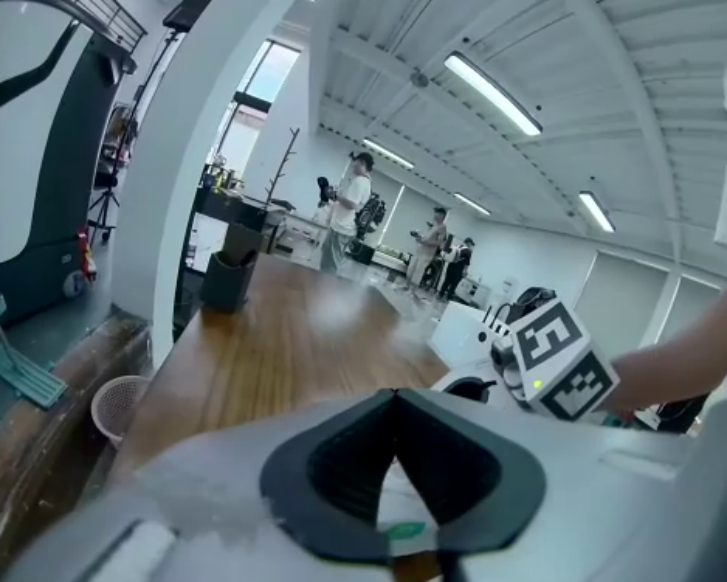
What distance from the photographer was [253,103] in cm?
427.7

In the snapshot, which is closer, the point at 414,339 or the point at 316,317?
the point at 316,317

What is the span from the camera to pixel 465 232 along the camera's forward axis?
429.3 cm

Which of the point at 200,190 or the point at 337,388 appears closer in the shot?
the point at 337,388

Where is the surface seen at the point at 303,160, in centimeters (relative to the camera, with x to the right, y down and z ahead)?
(-136.8, -281.5, 462.6)

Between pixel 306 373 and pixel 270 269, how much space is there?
0.493 m

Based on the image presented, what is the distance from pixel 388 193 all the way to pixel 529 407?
470.6 cm

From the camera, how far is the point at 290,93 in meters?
4.095

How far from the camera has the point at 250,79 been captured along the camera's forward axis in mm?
4009

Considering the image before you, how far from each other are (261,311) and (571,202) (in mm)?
4554

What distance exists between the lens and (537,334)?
168mm

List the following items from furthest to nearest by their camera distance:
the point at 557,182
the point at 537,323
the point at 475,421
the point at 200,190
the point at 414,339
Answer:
the point at 557,182, the point at 200,190, the point at 414,339, the point at 537,323, the point at 475,421

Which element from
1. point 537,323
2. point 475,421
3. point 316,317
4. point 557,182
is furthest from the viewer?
point 557,182

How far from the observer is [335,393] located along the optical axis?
374mm

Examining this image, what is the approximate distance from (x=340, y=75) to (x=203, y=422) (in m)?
3.876

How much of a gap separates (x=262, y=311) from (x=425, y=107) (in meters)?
3.414

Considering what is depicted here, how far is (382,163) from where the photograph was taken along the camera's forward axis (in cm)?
409.5

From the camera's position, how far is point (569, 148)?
5.923 feet

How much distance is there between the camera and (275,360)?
0.388m

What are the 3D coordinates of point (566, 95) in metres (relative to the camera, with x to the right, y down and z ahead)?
(1.765, -1.692, 1.201)

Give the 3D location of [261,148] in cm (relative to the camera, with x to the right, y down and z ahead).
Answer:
(-233.1, -309.8, 447.7)

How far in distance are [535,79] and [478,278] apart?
3.536m

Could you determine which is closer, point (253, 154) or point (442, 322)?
point (442, 322)
